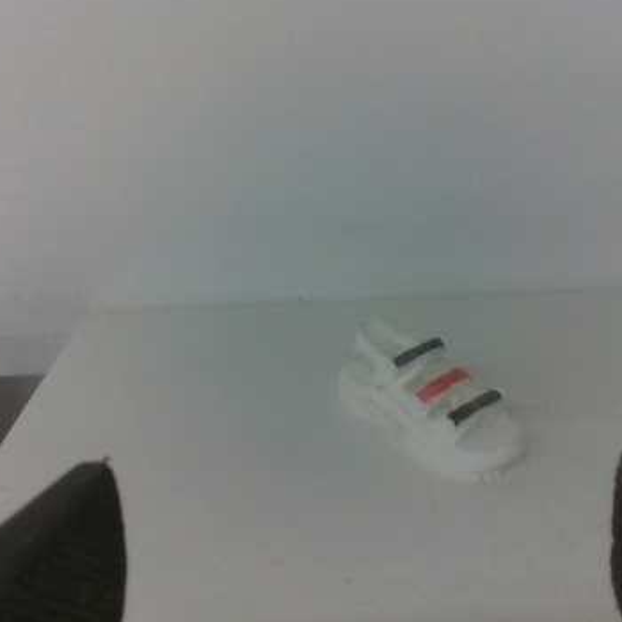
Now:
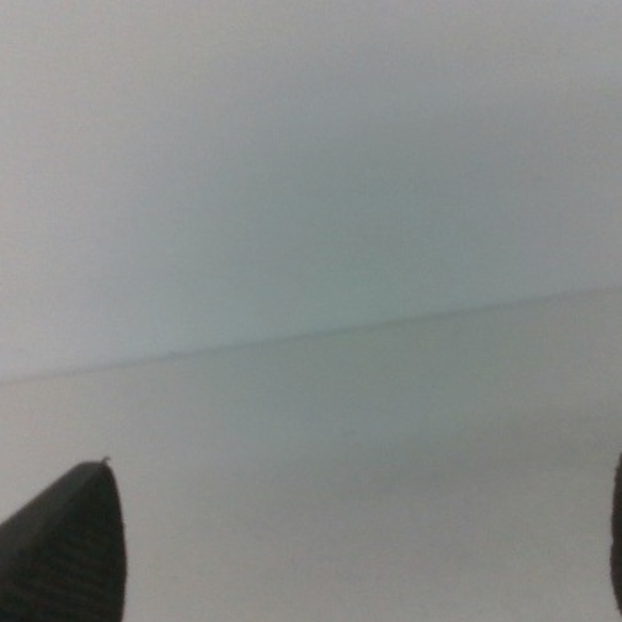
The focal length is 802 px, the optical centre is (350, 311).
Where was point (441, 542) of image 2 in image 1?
[562, 449]
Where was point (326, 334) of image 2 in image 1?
[447, 288]
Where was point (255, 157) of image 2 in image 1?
[396, 89]
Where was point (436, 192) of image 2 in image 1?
[573, 141]
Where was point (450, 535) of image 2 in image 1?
[572, 444]
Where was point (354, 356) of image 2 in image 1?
[475, 306]
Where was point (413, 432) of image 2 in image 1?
[534, 365]
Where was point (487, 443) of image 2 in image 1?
[614, 378]
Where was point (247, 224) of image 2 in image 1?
[382, 160]
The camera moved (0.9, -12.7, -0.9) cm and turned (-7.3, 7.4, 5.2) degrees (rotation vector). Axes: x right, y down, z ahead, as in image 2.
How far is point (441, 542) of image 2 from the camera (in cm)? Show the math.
Match in image 1: (562, 449)
Lens distortion: small
With the camera's turn undone = (562, 449) rotated by (7.3, -7.4, -5.2) degrees = (459, 329)
Shift in y = 329 - 542 = -213 px
Pixels from centre = 329 - 311 = 18 px
Depth = (focal length * move down - pixels from centre * move ahead) / shift = (802 * (-12.7) - 18 * (-0.9)) / (-213) = (-10185.4 - (-16.2)) / (-213) = -10169.2 / (-213) = 47.7 cm
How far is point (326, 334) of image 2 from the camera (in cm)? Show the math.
Match in image 1: (447, 288)
Lens distortion: small
With the camera's turn undone = (447, 288) rotated by (7.3, -7.4, -5.2) degrees = (336, 181)
Shift in y = 181 - 334 = -153 px
Pixels from centre = 181 - 311 = -130 px
Depth = (focal length * move down - pixels from centre * move ahead) / shift = (802 * (-12.7) - (-130) * (-0.9)) / (-153) = (-10185.4 - 117) / (-153) = -10302.4 / (-153) = 67.3 cm
